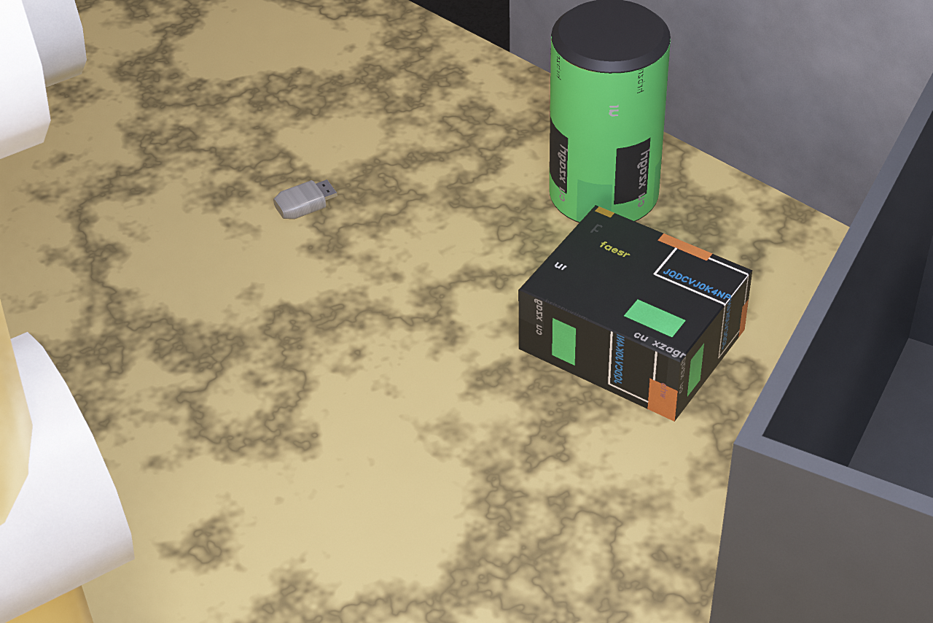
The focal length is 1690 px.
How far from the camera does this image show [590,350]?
2.942 ft

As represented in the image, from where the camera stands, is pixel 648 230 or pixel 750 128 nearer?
pixel 648 230

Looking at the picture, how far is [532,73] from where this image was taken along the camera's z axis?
110.7cm

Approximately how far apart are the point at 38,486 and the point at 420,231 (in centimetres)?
44.9

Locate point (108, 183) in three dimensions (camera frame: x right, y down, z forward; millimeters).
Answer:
(-221, -79, 1041)

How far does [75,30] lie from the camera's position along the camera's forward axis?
74.5 cm

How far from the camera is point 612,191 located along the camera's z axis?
3.201 ft

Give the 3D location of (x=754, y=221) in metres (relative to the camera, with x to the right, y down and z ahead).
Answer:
(0.171, -0.053, 1.002)

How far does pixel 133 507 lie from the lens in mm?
863

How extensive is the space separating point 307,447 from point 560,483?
134mm

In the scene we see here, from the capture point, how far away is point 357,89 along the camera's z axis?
110.0 cm

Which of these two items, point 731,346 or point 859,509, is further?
point 731,346

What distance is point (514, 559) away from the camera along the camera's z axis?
2.737ft

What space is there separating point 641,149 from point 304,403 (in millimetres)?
240

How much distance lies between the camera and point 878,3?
4.418 ft

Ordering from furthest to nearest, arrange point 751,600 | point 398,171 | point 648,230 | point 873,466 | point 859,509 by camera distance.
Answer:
point 398,171 → point 648,230 → point 873,466 → point 751,600 → point 859,509

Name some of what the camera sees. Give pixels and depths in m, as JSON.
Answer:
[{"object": "box", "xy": [633, 311], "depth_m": 0.886}, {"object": "plug", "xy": [303, 199], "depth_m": 1.010}]

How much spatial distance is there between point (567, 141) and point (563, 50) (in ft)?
0.192
